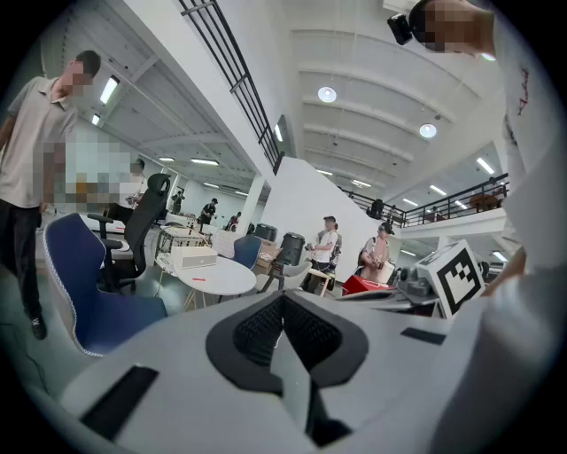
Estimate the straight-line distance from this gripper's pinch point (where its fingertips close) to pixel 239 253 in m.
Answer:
1.781

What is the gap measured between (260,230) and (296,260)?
1.261 m

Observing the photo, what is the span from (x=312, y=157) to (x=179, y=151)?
21.042 feet

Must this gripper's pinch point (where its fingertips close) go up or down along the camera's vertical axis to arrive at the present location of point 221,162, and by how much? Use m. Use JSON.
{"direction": "up", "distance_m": 2.035}

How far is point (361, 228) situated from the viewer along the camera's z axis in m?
3.774

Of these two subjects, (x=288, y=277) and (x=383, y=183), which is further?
(x=383, y=183)

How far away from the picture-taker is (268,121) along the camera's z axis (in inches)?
124.90

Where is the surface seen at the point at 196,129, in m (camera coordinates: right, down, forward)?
(-1.989, -2.245, 2.381)

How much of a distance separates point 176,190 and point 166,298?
18.147 ft

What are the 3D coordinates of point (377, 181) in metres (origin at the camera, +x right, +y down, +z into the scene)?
(5.645, -2.667, 6.674)

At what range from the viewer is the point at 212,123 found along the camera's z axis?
6.976 ft

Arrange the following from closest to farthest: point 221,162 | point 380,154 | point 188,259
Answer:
point 188,259
point 221,162
point 380,154

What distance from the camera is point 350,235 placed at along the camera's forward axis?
3795 millimetres

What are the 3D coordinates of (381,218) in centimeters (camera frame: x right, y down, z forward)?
(445.1, -35.6, 518.1)

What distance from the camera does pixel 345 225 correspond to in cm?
384.7

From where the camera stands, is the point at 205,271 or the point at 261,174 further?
the point at 261,174

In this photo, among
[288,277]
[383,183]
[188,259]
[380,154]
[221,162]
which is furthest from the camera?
[383,183]

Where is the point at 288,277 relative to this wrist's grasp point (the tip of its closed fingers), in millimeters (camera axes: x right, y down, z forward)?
(48, 399, 1017)

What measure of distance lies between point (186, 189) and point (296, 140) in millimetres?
5396

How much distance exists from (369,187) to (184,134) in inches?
357.21

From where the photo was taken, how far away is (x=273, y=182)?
438.4cm

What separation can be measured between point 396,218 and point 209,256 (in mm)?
7142

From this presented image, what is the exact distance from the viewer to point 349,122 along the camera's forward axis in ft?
14.008

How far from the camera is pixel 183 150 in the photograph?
11.552ft

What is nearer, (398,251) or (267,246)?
(267,246)

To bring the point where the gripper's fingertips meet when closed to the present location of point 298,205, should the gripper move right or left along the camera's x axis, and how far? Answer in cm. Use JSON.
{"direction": "right", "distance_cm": 49.7}

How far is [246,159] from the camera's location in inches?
112.47
